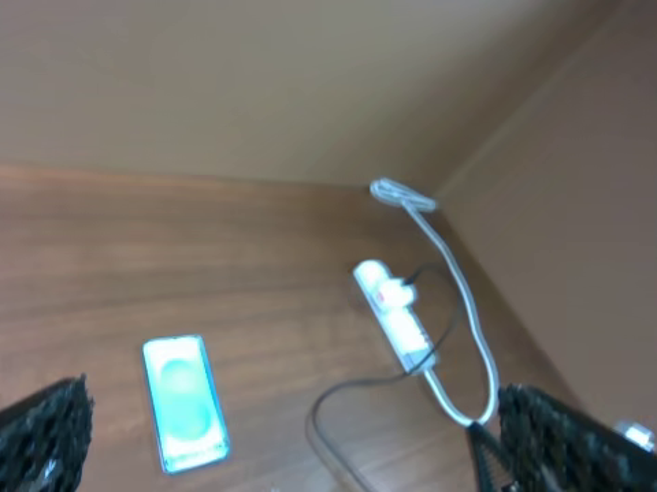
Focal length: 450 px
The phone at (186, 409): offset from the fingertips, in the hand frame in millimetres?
Left by 130 millimetres, down by 301 millimetres, forward by 287 millimetres.
